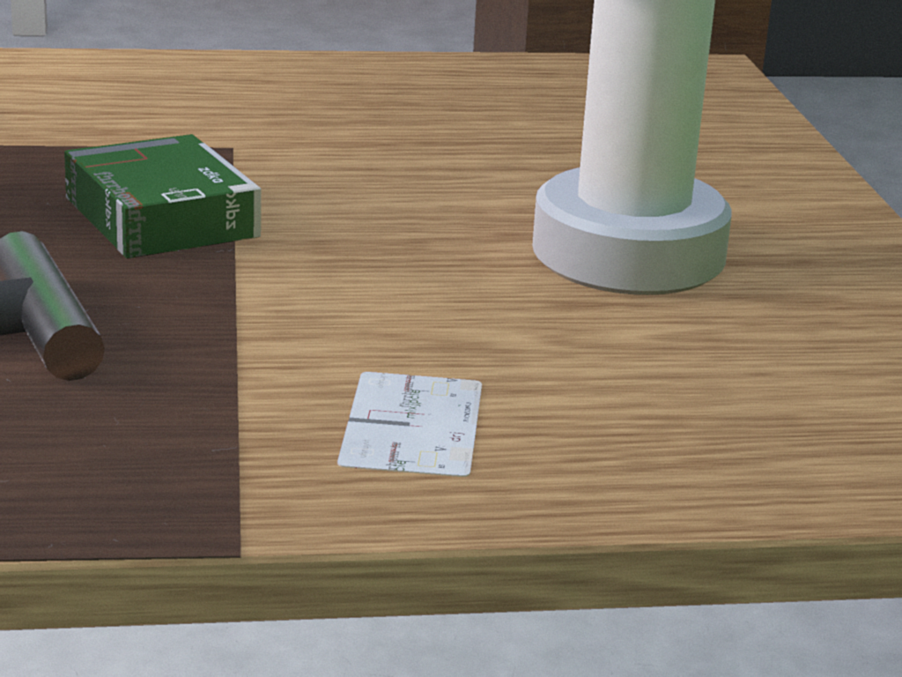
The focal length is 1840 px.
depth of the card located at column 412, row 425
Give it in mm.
Around 779 mm.
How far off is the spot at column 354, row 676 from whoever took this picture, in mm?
The depth is 1847 mm.
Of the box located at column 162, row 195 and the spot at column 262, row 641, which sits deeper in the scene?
The spot at column 262, row 641 is the farther one.
